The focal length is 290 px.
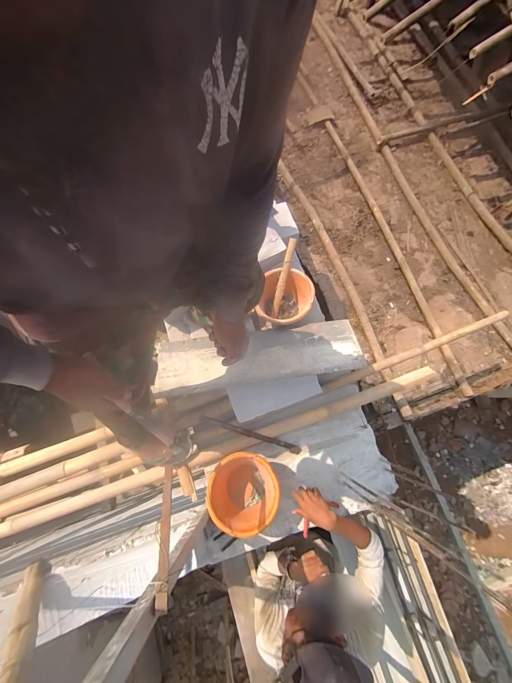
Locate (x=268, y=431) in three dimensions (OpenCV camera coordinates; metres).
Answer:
(0.051, 0.375, 1.200)

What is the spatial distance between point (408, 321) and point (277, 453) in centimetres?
129.1

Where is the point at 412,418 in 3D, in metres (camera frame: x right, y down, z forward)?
(0.900, 0.441, 1.644)

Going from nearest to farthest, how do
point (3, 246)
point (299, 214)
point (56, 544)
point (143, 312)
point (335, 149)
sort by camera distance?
point (3, 246) → point (143, 312) → point (56, 544) → point (299, 214) → point (335, 149)

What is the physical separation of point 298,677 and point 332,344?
91.9 cm

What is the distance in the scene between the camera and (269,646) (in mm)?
886

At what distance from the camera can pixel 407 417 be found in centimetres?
164.1

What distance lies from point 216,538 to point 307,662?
0.484 meters

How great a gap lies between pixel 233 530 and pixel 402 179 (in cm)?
255.2

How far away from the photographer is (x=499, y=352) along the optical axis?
1851mm

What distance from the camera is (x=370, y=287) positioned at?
6.474 feet

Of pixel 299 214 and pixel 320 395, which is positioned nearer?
pixel 320 395

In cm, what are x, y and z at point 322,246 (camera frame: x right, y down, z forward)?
(45.9, -65.6, 198.3)

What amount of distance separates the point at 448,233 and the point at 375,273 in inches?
24.88

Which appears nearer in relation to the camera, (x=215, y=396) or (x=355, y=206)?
(x=215, y=396)

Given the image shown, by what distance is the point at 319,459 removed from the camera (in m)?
1.192

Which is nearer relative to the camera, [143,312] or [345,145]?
[143,312]

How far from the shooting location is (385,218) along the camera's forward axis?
2127 mm

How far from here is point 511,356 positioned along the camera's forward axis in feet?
5.966

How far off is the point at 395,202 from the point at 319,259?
832 millimetres

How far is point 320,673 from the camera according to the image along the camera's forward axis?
664 mm

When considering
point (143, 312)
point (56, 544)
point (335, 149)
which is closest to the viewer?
point (143, 312)

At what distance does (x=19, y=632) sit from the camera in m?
0.548
